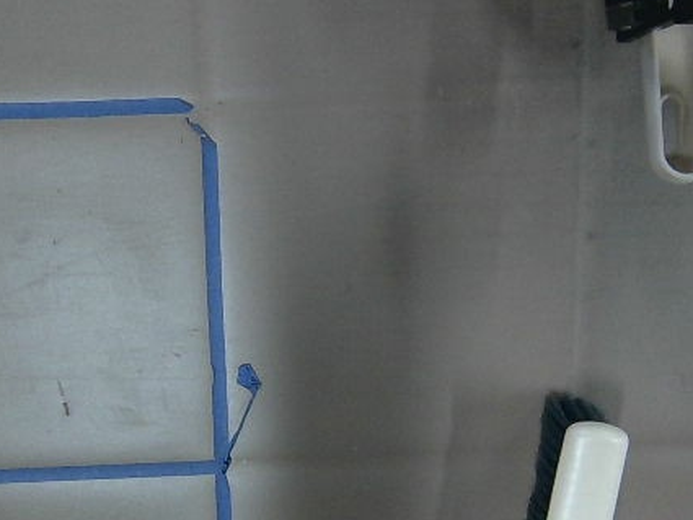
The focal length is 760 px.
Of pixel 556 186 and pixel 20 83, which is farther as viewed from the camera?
pixel 556 186

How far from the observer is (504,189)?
0.501 metres

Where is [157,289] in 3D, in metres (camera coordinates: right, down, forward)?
(-0.123, 0.019, 0.485)

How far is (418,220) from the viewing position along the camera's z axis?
498 mm

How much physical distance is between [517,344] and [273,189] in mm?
192

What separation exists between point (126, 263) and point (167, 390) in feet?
0.291

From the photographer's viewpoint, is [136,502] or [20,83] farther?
[136,502]

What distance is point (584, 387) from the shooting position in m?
0.521

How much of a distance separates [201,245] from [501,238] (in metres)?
0.195

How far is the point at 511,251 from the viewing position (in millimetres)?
506

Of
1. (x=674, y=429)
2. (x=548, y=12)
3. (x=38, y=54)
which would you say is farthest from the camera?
(x=674, y=429)

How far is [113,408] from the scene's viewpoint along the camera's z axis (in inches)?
19.27

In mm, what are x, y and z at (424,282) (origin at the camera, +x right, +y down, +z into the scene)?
(51, 15, 502)

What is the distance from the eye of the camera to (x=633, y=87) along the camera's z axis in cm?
50.3

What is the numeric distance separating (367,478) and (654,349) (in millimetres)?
210

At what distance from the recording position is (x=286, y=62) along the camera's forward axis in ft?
1.572

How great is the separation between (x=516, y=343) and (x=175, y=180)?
24.8 centimetres

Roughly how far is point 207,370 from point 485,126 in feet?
0.786

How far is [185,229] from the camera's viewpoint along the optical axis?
1.585 ft

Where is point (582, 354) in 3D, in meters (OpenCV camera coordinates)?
(0.157, 0.064, 0.518)

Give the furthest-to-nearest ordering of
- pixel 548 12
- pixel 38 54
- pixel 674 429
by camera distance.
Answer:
pixel 674 429 → pixel 548 12 → pixel 38 54

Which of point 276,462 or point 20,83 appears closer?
point 20,83

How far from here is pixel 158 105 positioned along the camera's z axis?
47.4 centimetres
